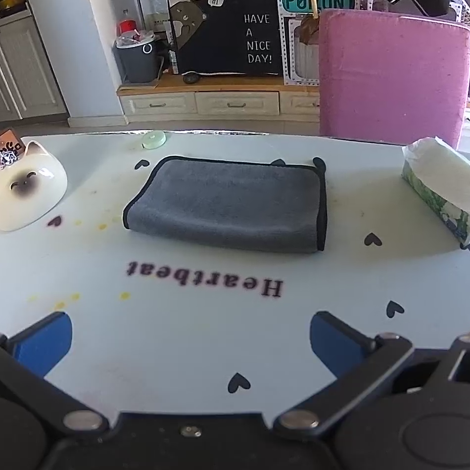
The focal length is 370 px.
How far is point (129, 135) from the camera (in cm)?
79.1
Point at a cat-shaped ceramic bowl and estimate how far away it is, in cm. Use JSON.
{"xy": [22, 191], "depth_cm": 59.6}
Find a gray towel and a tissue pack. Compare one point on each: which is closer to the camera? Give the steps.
Gray towel: pixel (234, 205), depth ≈ 56.8 cm
Tissue pack: pixel (448, 182), depth ≈ 44.9 cm
Depths: 44.9 < 56.8
Closer to the camera: tissue pack
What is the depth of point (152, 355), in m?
0.427
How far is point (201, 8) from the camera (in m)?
1.752
